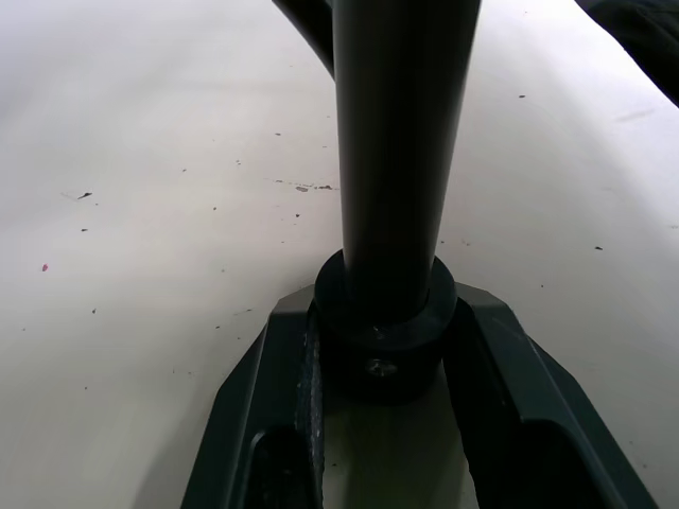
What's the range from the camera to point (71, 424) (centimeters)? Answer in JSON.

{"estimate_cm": 8.8}

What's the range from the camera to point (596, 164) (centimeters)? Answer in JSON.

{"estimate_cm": 15.6}

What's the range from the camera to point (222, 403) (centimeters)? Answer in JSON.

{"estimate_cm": 6.4}

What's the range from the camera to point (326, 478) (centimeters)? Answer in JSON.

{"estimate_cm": 8.1}

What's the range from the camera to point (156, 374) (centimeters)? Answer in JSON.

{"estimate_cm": 9.5}

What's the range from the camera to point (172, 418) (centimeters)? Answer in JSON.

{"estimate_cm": 8.8}

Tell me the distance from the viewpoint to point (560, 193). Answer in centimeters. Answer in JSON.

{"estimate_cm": 14.4}

